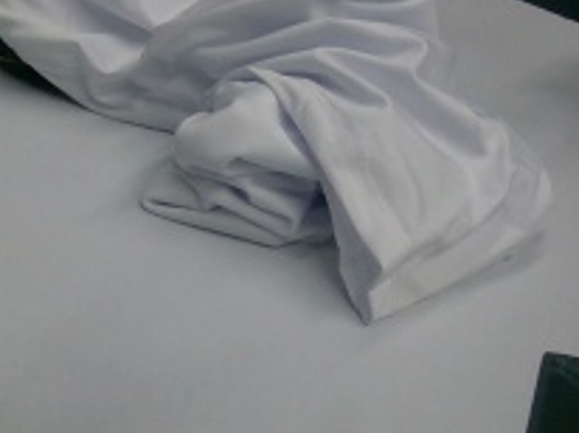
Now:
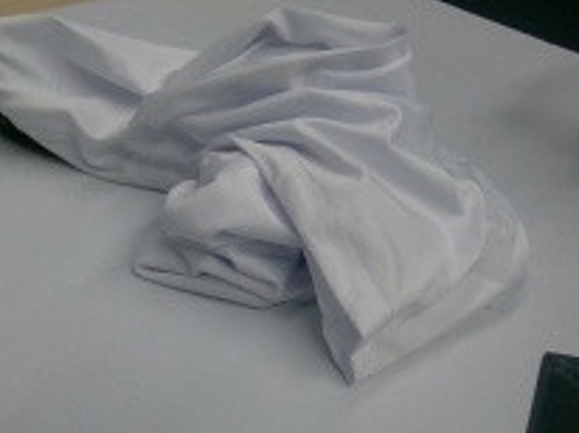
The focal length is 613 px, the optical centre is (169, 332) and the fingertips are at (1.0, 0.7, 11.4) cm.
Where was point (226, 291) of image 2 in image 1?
[239, 227]
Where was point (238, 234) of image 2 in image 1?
[254, 162]
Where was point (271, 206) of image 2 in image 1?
[290, 135]
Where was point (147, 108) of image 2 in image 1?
[159, 39]
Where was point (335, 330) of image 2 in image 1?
[353, 266]
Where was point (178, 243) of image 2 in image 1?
[190, 174]
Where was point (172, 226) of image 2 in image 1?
[184, 154]
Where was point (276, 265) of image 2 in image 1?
[292, 202]
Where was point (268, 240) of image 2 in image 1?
[285, 171]
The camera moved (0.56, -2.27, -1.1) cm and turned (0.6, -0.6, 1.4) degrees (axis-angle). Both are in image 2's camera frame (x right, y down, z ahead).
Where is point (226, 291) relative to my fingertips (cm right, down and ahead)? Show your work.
In image 1: (239, 227)
Lens distortion: small
With the camera's turn undone = (239, 227) rotated by (-0.6, 0.6, -1.4) degrees = (243, 232)
Shift in y = 232 - 291 = -59 px
Pixels from centre = 232 - 332 = -100 px
Depth = (focal length * move down - pixels from centre * move ahead) / shift = (613 * (-2.27) - (-100) * (-1.1)) / (-59) = (-1391.51 - 110) / (-59) = -1501.51 / (-59) = 25.4 cm
Right of the camera = (x - centre x) * depth / focal length = (226 - 169) * 25.4 / 613 = 2.4 cm
Down from the camera = (y - centre y) * depth / focal length = (291 - 332) * 25.4 / 613 = -1.7 cm
Offset = (right, down, depth) - fingertips = (2.4, -1.7, 25.4) - (1.0, 0.7, 11.4) = (1.4, -2.4, 14.0) cm
Would the fingertips close on that exact spot? no
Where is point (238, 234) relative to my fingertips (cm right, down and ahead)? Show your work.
In image 1: (254, 162)
Lens distortion: small
With the camera's turn undone = (254, 162) rotated by (-0.6, 0.6, -1.4) degrees = (256, 167)
Shift in y = 167 - 234 = -67 px
Pixels from centre = 167 - 332 = -165 px
Depth = (focal length * move down - pixels from centre * move ahead) / shift = (613 * (-2.27) - (-165) * (-1.1)) / (-67) = (-1391.51 - 181.5) / (-67) = -1573.01 / (-67) = 23.5 cm
Right of the camera = (x - centre x) * depth / focal length = (238 - 169) * 23.5 / 613 = 2.6 cm
Down from the camera = (y - centre y) * depth / focal length = (234 - 332) * 23.5 / 613 = -3.8 cm
Offset = (right, down, depth) - fingertips = (2.6, -3.8, 23.5) - (1.0, 0.7, 11.4) = (1.6, -4.5, 12.1) cm
Would the fingertips close on that exact spot? no
